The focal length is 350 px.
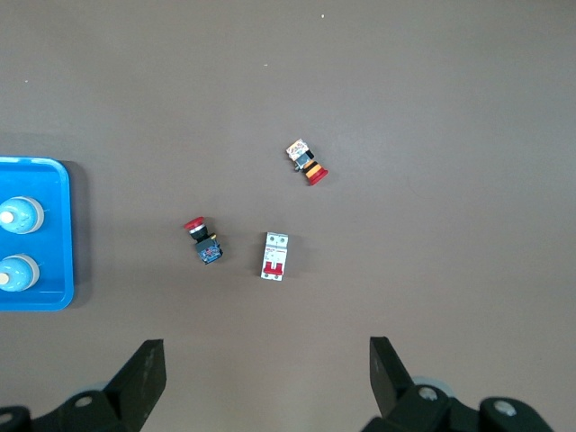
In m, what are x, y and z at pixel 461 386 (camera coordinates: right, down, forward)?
(0.334, 0.331, 0.674)

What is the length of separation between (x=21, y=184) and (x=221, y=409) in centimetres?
54.6

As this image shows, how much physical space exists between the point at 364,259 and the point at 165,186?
379 millimetres

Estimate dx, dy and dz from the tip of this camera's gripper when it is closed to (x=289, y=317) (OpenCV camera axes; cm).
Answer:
(0.9, 12.5, 48.1)

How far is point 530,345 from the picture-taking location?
2.198 feet

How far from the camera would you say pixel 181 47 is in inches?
23.03

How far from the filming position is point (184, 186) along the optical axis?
61.0 cm

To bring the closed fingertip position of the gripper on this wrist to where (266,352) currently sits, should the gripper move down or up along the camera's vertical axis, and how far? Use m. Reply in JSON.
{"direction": "down", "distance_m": 0.193}

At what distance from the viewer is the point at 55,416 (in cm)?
10.2

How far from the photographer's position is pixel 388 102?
1.995 ft

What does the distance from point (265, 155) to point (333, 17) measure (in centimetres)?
26.0

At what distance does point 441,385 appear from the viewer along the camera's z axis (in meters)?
0.672

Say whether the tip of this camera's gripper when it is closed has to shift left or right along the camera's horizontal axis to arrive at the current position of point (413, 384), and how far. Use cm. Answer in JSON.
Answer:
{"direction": "right", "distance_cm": 5.2}

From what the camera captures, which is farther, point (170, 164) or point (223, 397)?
point (223, 397)

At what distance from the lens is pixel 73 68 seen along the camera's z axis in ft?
1.908

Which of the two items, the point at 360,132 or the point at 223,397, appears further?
the point at 223,397

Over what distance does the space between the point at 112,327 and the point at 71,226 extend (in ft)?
0.645

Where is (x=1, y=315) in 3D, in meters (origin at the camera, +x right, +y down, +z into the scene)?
(-0.521, 0.177, 0.623)

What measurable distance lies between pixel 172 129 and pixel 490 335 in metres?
0.704

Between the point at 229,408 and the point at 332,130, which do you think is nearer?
the point at 332,130

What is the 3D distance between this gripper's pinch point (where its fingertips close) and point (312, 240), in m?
0.471

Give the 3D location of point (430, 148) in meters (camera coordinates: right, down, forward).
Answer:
(0.251, -0.124, 0.620)

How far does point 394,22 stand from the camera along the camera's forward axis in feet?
1.948

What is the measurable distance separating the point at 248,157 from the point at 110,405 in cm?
53.1

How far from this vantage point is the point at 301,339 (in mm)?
651
